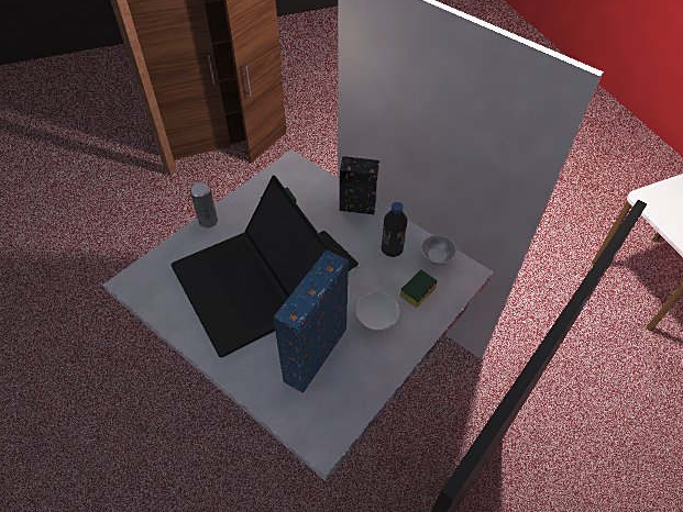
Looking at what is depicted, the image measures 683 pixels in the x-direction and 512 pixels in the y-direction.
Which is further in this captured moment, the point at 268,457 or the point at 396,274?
the point at 268,457

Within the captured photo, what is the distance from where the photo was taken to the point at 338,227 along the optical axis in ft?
5.314

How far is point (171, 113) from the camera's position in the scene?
279.7 cm

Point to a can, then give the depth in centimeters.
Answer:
(204,204), 153.7 centimeters

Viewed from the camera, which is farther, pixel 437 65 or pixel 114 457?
pixel 114 457

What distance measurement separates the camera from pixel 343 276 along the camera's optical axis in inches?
47.64

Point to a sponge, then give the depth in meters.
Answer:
[418, 288], 1.450 meters

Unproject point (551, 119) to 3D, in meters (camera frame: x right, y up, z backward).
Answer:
(0.530, 0.345, -1.391)

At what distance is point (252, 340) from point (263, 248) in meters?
0.264

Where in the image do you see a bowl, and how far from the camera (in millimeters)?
[438, 249], 1568 millimeters

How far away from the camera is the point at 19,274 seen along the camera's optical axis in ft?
8.408

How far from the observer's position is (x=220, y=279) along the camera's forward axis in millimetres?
1491

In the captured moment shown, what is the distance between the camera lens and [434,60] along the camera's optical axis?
1.525m

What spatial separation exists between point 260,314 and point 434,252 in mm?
505

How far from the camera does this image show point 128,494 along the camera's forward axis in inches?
78.74

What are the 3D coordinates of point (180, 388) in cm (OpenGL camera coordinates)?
(-61.3, -50.7, -223.6)

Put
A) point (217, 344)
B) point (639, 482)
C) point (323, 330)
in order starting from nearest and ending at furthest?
1. point (323, 330)
2. point (217, 344)
3. point (639, 482)

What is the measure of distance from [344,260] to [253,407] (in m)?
0.398

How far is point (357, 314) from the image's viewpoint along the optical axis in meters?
1.418

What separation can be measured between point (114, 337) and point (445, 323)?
59.78 inches

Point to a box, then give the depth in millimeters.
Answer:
(312, 320), 1151 millimeters
